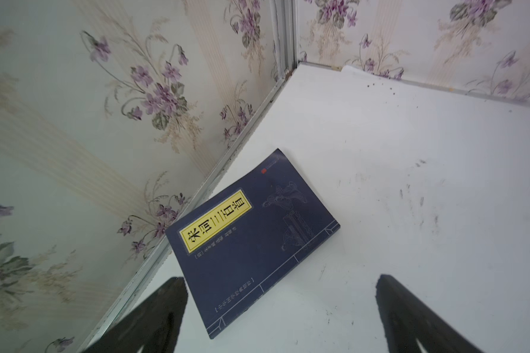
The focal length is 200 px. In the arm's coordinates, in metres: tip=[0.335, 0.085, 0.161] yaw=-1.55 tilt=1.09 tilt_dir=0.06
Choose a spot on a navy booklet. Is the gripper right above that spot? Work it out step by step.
Navy booklet: at (252, 237)
Spot straight below the gripper: (294, 307)
Gap right in the picture ≈ -0.049 m
Gap up in the picture ≈ 0.068 m
Picture right, in the arm's axes = (cos(yaw), sin(yaw)) = (cos(-1.55), sin(-1.55)) = (0.021, -1.000)
Picture up, in the arm's axes = (-sin(yaw), cos(yaw)) = (1.000, 0.021)
Move = gap right × picture right + gap up × picture up = -0.049 × (0.021, -1.000) + 0.068 × (1.000, 0.021) = (0.067, 0.050) m
Target = tip + move = (0.335, 0.085) + (0.067, 0.050) = (0.402, 0.135) m
Length of the move = √(0.067² + 0.050²) = 0.084 m
Lined up (within 0.02 m)? 0.084 ≥ 0.02, so no
